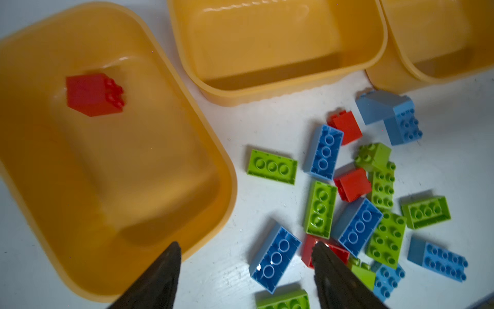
From the viewpoint of someone looking back toward the camera, is the blue lego seen at (428, 255) right of the green brick seen at (271, 166)? -> no
If a printer prints this photo starting from its bottom edge, which of the blue lego seen at (428, 255) or the green brick seen at (271, 166) gets printed first? -> the blue lego
If the robot visits the blue lego seen at (428, 255) first and then the green brick seen at (271, 166), which way does it travel between them, right or left? -> left
